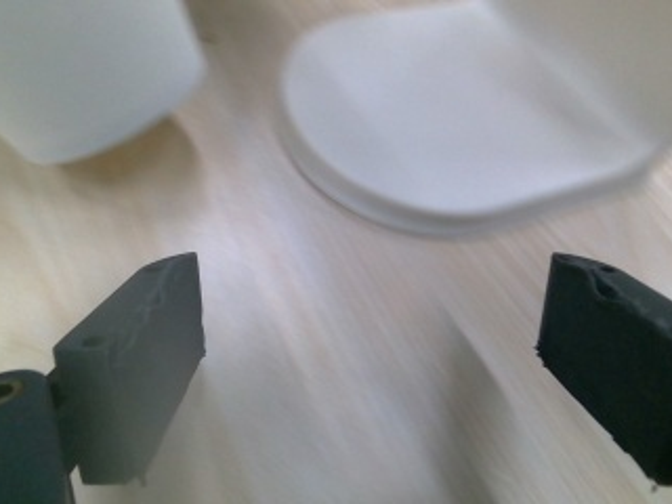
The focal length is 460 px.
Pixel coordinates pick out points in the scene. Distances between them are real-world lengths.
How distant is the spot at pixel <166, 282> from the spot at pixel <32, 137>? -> 61 mm.
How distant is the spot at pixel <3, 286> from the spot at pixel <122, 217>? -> 32 mm.
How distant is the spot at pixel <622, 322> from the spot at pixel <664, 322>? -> 6 mm.
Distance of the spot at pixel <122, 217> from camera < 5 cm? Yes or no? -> No.
